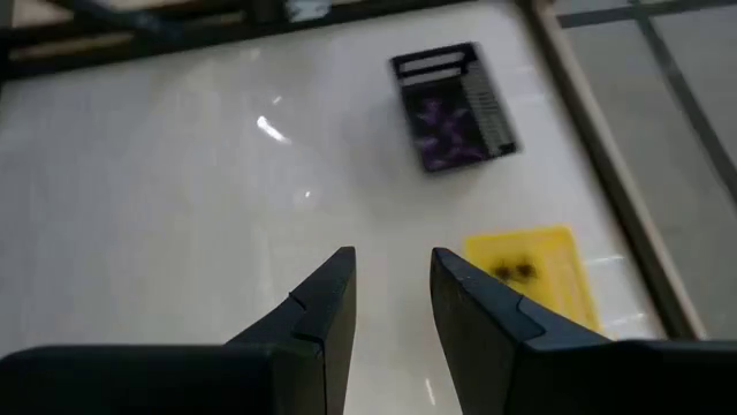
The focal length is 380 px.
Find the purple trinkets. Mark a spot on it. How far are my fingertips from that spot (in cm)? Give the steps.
Where the fingertips would meet: pixel (401, 270), depth ≈ 10.9 cm
Purple trinkets: pixel (443, 121), depth ≈ 47.8 cm
Forward = object depth - fingertip depth = 47.8 - 10.9 = 36.9 cm
Right of the fingertips ≈ 9.1 cm
Down from the fingertips ≈ -12.7 cm
Distance = sqrt(forward^2 + right^2 + down^2) = sqrt(36.9^2 + 9.1^2 + (-12.7)^2) = 40.1 cm
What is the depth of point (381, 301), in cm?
41.1
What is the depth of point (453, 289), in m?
0.086
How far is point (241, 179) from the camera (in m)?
0.457
